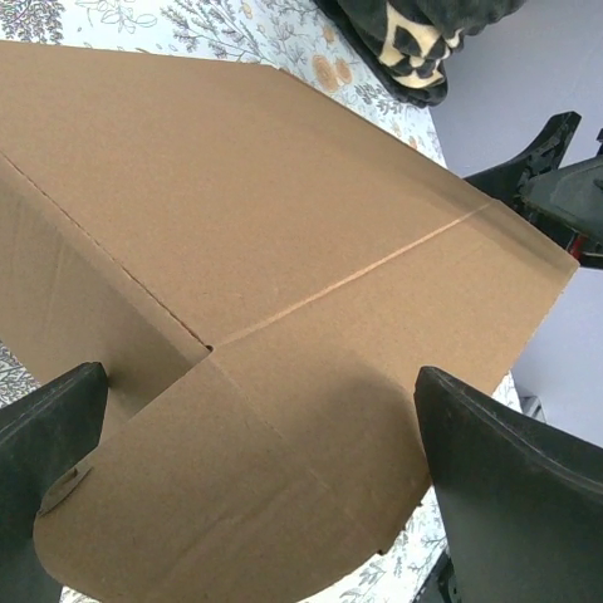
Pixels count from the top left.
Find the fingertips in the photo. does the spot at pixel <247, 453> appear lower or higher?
lower
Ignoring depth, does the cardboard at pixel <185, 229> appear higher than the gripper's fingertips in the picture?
yes
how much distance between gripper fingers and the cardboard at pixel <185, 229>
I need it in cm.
5.2 centimeters
